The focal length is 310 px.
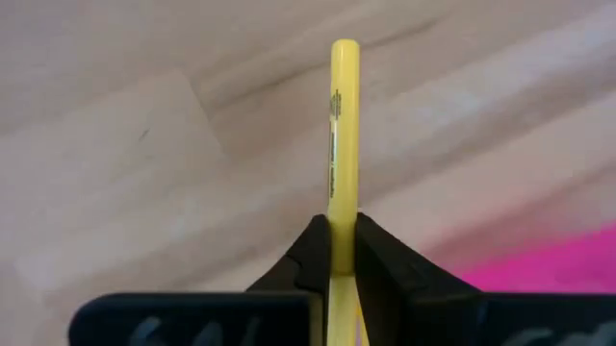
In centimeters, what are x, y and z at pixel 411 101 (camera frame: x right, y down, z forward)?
(4.0, -2.8, 12.2)

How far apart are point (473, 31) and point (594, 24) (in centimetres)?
5.6

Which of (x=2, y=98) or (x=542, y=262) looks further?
(x=542, y=262)

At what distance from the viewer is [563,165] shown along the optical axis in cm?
14.3

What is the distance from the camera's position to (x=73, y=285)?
117 millimetres

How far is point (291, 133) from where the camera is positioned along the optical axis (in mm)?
117

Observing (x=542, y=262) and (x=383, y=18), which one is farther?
(x=542, y=262)

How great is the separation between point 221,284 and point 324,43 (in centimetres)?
10.2

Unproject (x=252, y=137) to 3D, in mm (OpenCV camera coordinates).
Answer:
(-21, -13, 114)

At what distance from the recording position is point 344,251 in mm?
90

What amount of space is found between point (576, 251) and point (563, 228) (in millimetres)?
16

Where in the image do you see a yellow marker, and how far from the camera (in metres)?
(342,126), 0.085 metres

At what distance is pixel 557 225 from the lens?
0.151m

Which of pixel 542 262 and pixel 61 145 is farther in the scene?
pixel 542 262

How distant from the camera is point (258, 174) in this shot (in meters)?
0.118

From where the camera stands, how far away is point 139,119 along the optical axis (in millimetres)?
106

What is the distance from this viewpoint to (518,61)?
0.414 ft

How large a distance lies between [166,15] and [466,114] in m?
0.117
